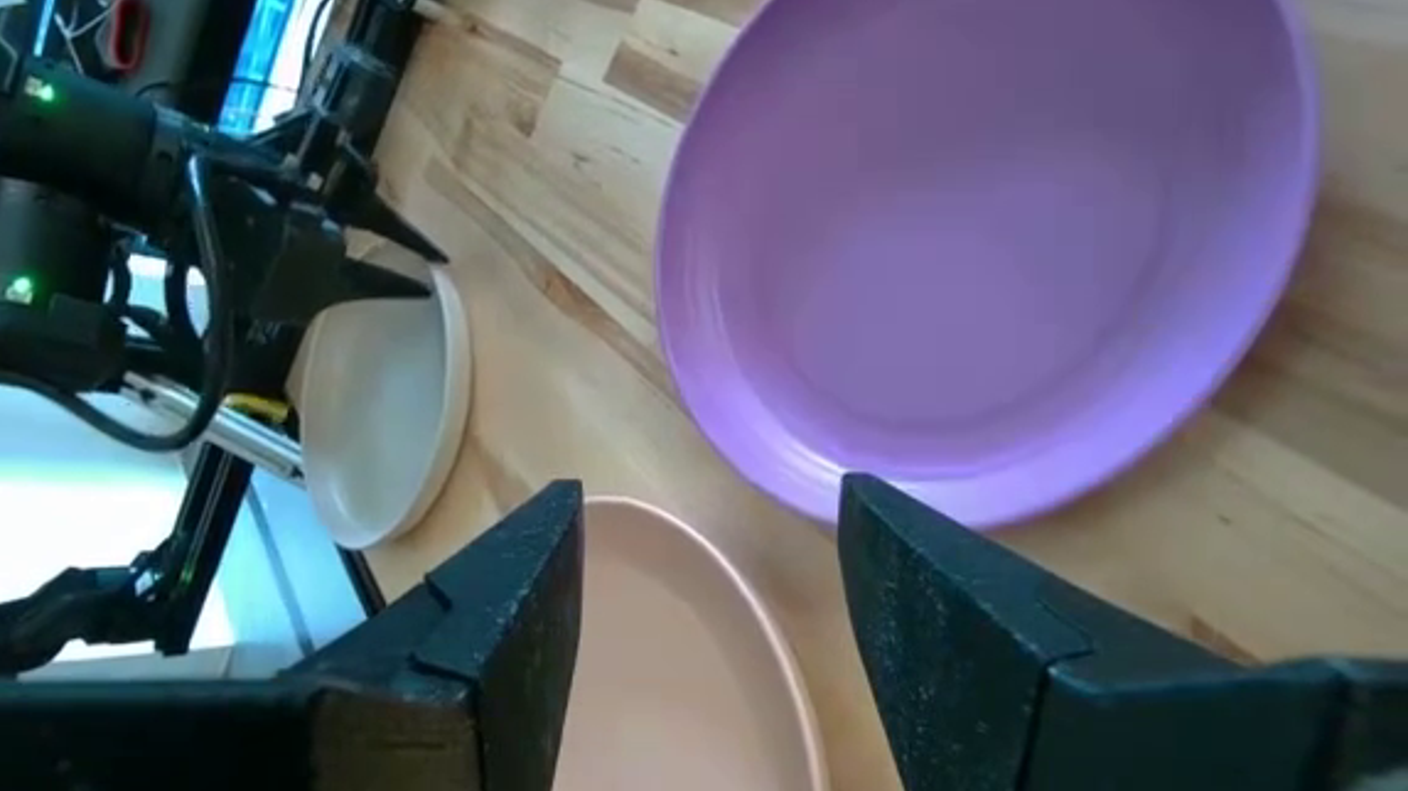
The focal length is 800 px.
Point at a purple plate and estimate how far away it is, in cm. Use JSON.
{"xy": [991, 227], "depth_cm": 23.9}
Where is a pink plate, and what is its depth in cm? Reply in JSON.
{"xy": [696, 647], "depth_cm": 29.5}
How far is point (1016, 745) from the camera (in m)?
0.064
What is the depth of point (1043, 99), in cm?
23.2
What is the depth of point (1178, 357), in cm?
19.0
